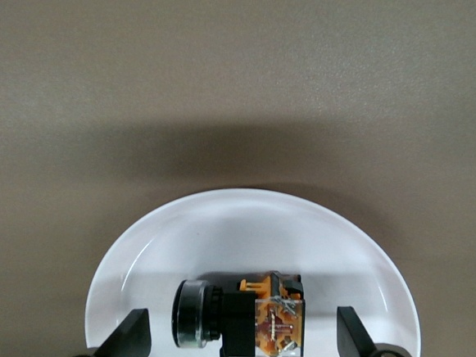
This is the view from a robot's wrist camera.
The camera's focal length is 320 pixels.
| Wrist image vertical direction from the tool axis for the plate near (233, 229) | Up |
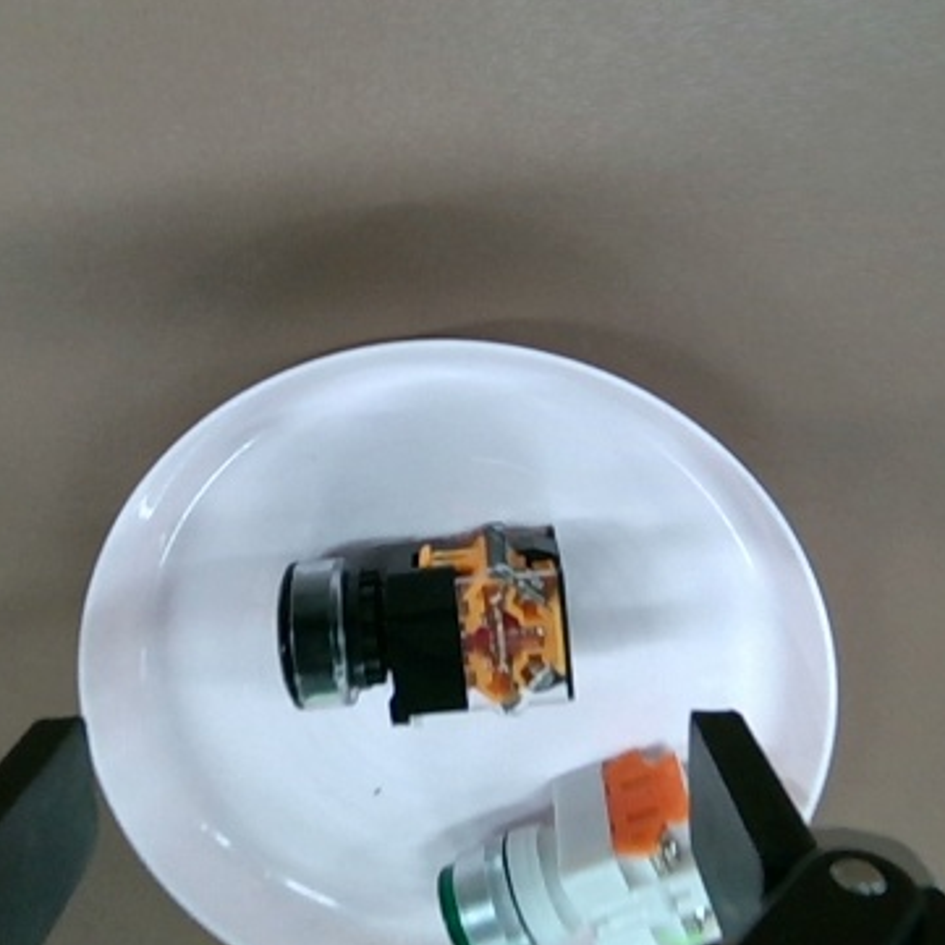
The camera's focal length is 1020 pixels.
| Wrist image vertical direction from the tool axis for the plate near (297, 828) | Down |
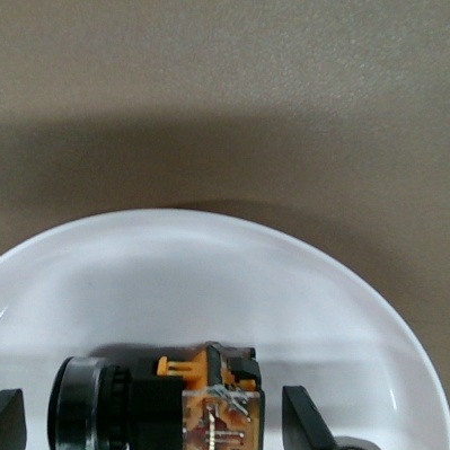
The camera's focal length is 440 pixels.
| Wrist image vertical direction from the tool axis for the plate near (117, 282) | Up |
